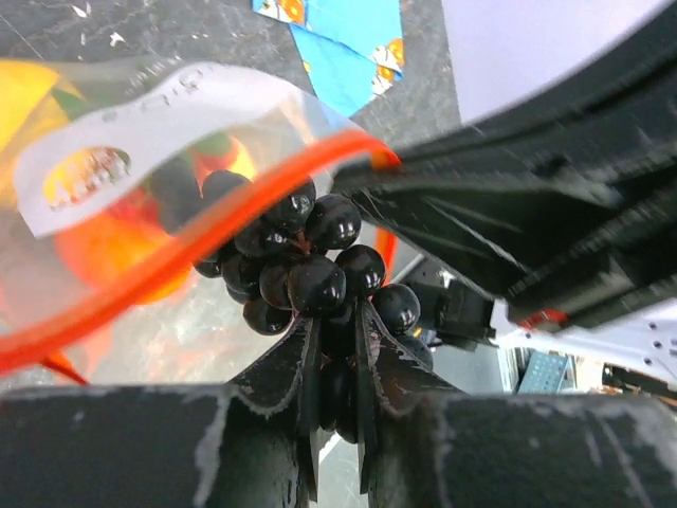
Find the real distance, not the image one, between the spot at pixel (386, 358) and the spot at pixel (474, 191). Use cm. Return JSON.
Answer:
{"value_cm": 6.9}
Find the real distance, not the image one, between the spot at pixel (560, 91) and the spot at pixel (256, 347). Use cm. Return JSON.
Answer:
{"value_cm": 36.3}
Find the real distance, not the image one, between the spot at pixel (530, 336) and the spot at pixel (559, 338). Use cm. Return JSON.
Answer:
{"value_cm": 2.8}
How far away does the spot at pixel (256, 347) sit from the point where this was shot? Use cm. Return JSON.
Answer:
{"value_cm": 41.9}
